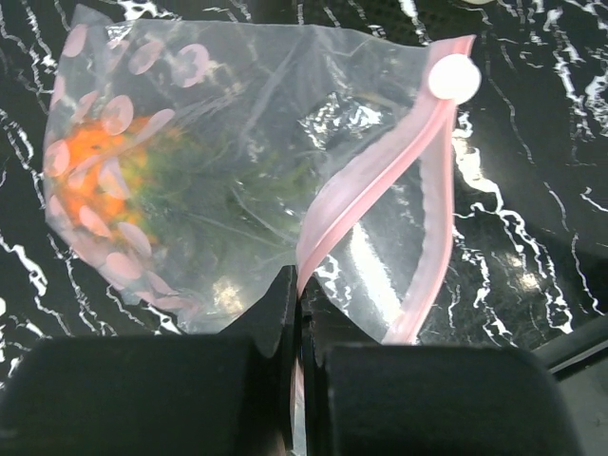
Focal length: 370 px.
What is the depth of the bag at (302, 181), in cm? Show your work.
True size ≈ 38.0 cm
Endpoints: (43, 161), (451, 194)
Size in pixels = √((451 - 43)² + (194 - 161)²) = 409 px
Depth = focal length × true size / size in pixels = 370 × 38.0 / 409 = 34.4 cm
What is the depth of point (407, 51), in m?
0.338
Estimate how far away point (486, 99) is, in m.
0.347
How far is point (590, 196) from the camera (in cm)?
35.8
